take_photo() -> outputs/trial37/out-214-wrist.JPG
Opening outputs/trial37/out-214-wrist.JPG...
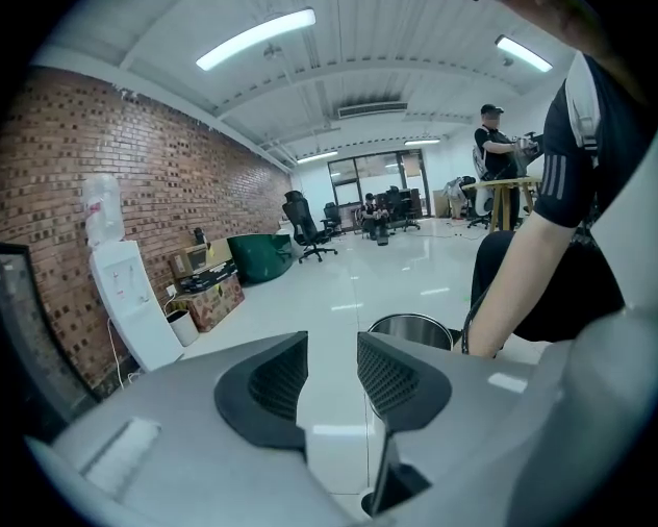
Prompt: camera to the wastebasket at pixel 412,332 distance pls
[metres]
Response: approximately 0.47 m

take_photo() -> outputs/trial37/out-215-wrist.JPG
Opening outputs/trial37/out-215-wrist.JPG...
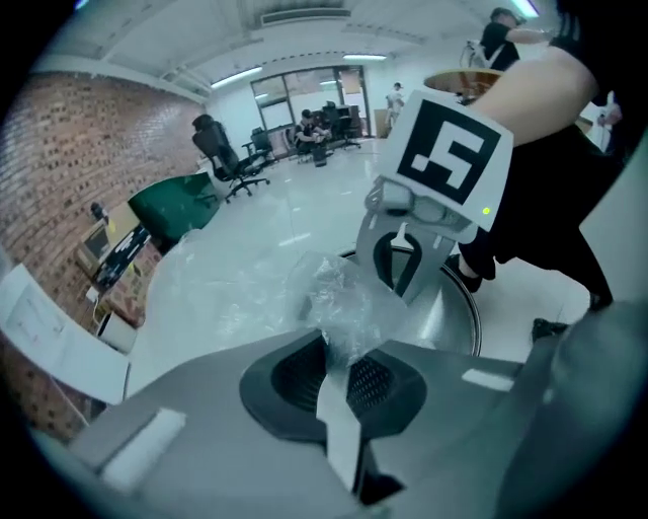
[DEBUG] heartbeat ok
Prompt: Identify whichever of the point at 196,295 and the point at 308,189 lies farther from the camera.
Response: the point at 308,189

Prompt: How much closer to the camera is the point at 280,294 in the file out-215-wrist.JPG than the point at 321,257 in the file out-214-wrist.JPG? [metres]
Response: 2.03 m

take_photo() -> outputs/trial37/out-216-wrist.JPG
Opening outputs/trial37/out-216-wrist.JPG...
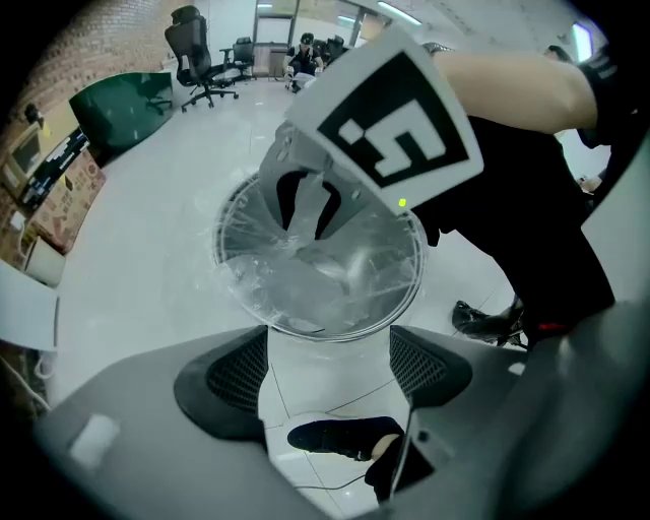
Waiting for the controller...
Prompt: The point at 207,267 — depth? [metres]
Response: approximately 0.39 m

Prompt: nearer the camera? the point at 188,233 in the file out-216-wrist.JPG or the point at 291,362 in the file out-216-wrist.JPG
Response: the point at 291,362 in the file out-216-wrist.JPG

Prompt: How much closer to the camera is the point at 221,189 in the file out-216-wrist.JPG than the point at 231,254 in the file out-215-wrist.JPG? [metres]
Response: 0.38 m

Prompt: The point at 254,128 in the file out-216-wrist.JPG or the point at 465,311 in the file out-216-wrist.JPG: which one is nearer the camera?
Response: the point at 465,311 in the file out-216-wrist.JPG

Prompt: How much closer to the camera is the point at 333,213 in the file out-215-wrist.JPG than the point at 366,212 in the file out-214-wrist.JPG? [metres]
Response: 2.12 m

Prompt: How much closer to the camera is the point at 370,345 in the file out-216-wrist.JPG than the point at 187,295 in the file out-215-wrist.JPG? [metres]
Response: 0.33 m

